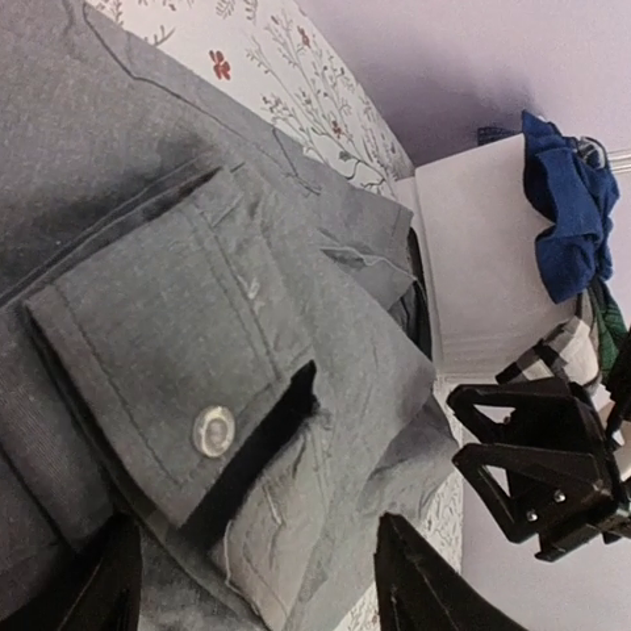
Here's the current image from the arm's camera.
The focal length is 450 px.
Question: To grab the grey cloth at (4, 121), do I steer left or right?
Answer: left

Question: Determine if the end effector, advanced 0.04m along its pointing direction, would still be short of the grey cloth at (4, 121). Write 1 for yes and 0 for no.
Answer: 0

